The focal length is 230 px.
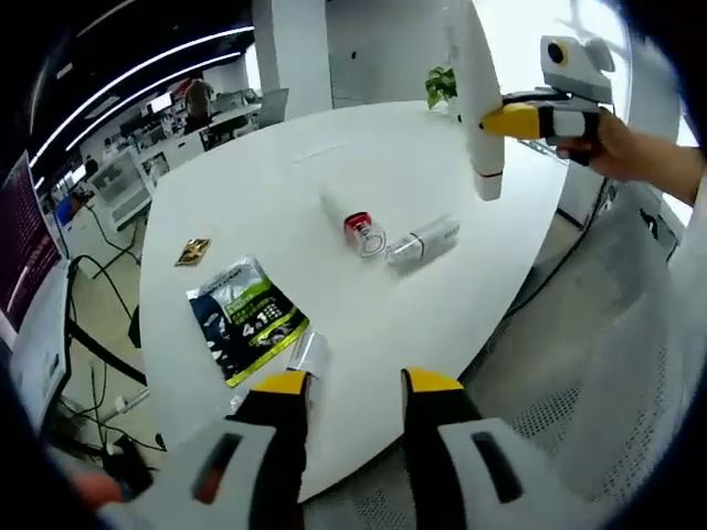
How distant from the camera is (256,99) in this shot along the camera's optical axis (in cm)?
298.4

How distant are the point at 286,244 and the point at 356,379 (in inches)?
8.60

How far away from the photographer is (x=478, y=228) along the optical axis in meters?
0.350

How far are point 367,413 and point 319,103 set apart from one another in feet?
10.758

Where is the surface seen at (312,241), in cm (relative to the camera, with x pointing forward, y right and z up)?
(33.9, -6.7, 3.5)

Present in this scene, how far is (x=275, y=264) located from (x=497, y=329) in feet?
0.983

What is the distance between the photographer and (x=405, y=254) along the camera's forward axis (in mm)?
288

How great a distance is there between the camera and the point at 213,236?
36.3 centimetres

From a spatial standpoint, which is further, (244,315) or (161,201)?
(161,201)

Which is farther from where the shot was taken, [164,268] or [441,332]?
[164,268]

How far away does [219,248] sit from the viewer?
33.9 centimetres

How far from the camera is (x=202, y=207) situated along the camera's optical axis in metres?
0.443

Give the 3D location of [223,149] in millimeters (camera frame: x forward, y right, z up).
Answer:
(764, -556, 481)

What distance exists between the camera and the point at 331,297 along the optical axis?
10.70 inches

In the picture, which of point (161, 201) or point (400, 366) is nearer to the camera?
point (400, 366)

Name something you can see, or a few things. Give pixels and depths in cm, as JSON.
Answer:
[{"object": "small jar", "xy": [362, 231], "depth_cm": 30.5}, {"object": "small gold-coloured packet", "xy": [192, 251], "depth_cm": 33.7}, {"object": "silver bottle", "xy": [421, 241], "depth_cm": 28.9}, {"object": "white tube", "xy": [473, 99], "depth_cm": 12.0}, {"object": "white counter", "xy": [365, 144], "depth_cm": 62.3}, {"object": "flat dark sachet", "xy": [244, 317], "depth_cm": 25.0}]

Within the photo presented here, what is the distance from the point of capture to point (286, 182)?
476mm

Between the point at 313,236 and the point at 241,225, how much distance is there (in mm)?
148
